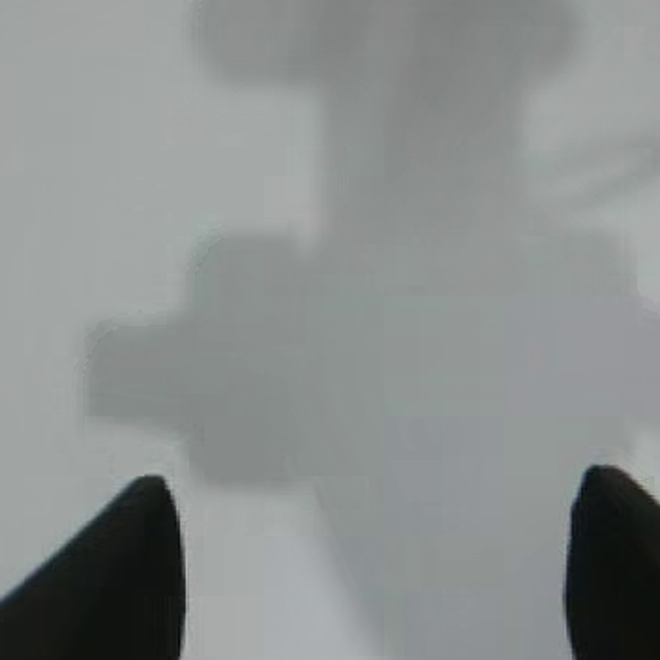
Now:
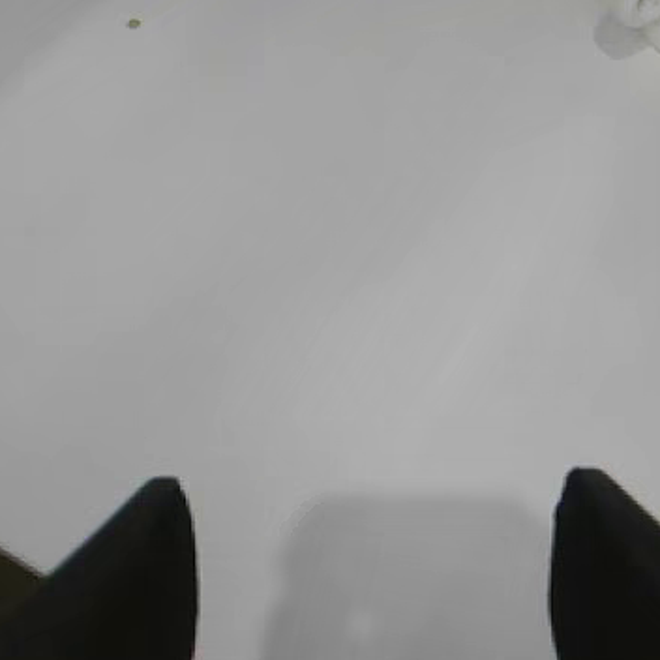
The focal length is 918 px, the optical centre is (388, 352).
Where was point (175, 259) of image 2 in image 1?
out of view
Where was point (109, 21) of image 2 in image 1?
out of view
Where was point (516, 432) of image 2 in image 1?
out of view
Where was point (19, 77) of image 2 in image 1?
out of view
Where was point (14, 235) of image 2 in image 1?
out of view
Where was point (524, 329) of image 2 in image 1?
out of view
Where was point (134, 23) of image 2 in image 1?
out of view
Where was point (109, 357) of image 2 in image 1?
out of view
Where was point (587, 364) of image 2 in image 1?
out of view
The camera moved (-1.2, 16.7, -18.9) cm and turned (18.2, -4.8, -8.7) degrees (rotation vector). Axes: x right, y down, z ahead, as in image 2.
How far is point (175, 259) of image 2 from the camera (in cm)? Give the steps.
In image 1: out of view, so can't triangulate
Estimated depth ≈ 32.1 cm
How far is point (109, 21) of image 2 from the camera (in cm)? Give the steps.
In image 1: out of view, so can't triangulate
Estimated depth ≈ 37.7 cm
